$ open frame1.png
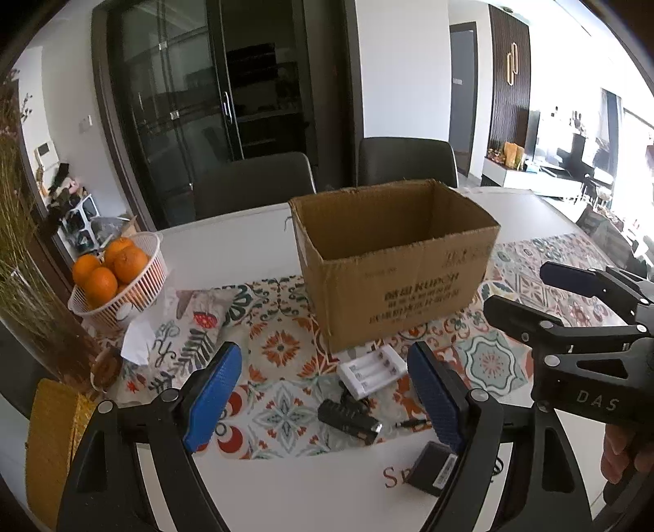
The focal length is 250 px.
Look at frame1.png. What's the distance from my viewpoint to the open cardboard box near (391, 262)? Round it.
23 cm.

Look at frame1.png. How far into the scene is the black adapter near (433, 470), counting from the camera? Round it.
17 cm.

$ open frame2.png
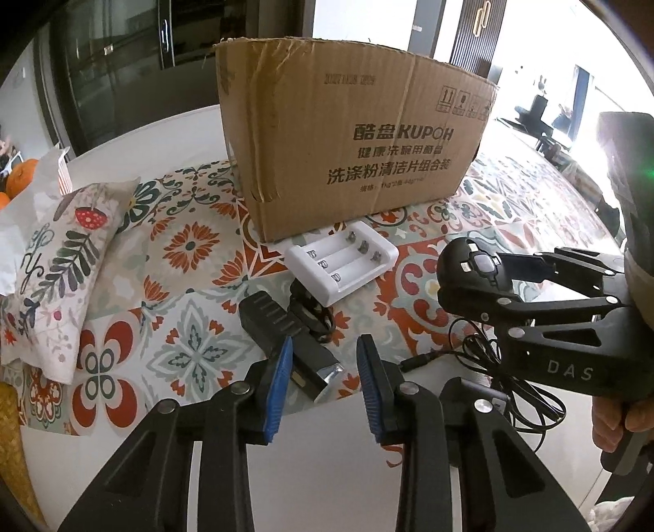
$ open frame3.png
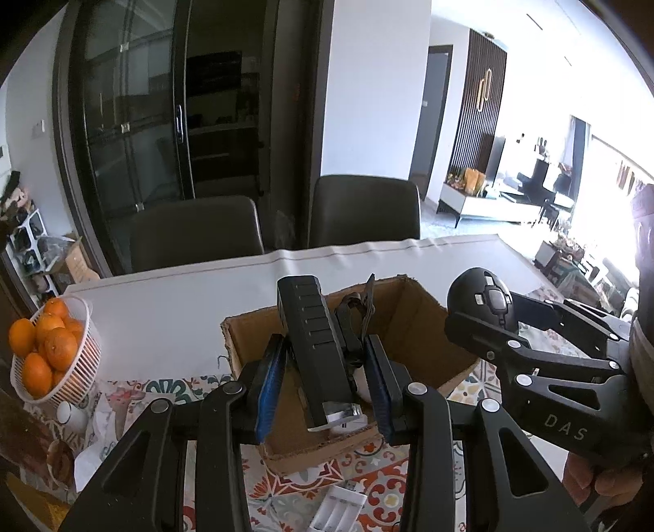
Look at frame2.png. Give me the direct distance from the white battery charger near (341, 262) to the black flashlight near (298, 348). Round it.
7 cm.

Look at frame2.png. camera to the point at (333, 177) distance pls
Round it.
17 cm.

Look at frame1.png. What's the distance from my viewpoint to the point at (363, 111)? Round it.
117 cm.

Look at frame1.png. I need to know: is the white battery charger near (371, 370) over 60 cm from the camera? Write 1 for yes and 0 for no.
0

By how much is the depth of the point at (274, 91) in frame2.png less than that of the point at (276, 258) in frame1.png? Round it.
37 cm.

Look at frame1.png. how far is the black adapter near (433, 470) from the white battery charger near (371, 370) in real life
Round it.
14 cm.

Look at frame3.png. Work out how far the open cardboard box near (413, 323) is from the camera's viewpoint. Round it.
32 cm.

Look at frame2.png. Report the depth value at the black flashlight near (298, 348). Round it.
13 cm.

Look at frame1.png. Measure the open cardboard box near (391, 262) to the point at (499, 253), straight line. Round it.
37 cm.

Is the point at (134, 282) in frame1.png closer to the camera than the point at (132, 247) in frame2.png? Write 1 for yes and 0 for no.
0

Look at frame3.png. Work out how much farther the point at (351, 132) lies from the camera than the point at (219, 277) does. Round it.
69 cm.

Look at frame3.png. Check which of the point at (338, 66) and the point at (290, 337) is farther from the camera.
The point at (338, 66).

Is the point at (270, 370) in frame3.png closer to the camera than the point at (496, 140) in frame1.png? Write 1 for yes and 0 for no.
1

